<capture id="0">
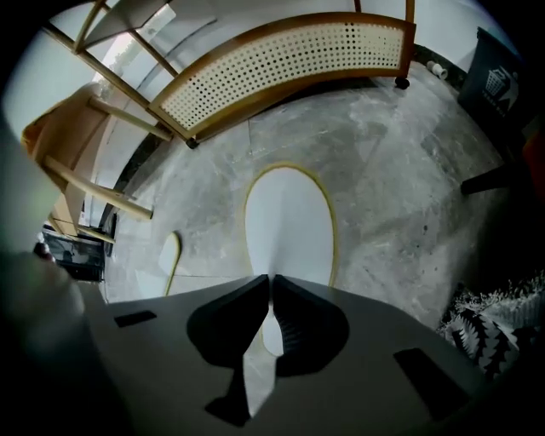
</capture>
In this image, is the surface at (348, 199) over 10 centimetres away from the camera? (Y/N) Y
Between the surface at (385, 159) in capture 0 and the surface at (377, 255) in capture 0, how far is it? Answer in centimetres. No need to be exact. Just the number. 16
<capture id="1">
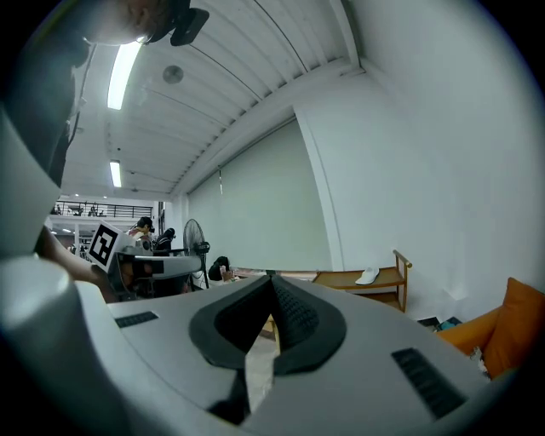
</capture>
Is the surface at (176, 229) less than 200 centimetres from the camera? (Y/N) N
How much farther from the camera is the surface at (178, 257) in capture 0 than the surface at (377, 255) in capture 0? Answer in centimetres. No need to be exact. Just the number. 13
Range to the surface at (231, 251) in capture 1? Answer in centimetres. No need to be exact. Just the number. 204
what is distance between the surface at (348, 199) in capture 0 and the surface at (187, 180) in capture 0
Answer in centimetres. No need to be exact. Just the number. 40
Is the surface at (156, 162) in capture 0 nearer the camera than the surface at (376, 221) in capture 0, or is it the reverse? surface at (376, 221) in capture 0
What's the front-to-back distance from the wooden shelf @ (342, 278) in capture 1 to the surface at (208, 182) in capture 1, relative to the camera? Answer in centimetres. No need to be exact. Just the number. 174
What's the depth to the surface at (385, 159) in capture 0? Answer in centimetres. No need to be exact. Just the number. 17
